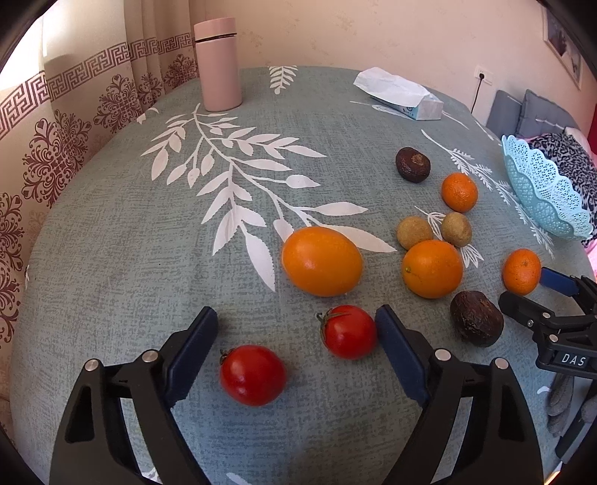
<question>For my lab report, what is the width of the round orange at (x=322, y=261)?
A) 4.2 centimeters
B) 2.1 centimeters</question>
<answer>A</answer>
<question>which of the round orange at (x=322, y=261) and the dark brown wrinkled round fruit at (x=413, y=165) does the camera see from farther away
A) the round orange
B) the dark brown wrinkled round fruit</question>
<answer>B</answer>
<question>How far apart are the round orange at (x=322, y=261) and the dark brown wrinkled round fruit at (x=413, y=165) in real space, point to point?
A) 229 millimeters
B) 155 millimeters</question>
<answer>B</answer>
